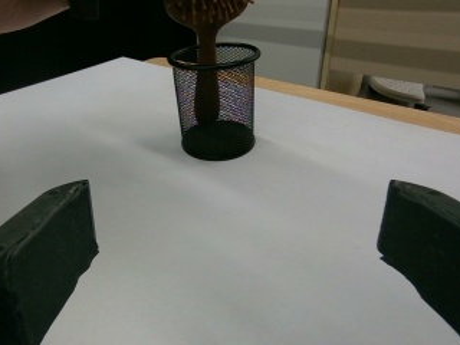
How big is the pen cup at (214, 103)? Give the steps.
Real size ~ 9.5 cm
Edges: (214, 65), (214, 160)
Size in the image = 160 - 65 = 95 px
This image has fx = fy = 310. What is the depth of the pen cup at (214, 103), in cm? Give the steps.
Depth = focal length * real size / size in the image = 310 * 9.5 / 95 = 31.0 cm
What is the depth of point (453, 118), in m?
0.403
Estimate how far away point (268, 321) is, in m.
0.181
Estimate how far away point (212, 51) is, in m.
0.319
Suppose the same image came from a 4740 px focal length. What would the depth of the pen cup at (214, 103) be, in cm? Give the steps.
Depth = focal length * real size / size in the image = 4740 * 9.5 / 95 = 474.0 cm
